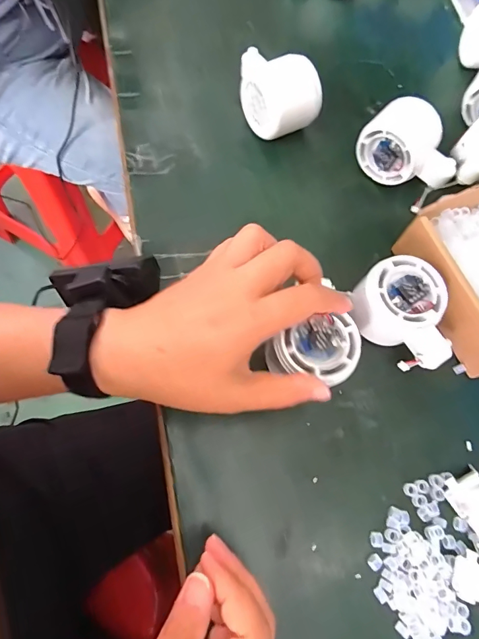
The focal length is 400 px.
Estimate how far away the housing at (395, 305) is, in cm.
30.3
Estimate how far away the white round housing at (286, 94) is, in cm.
36.6
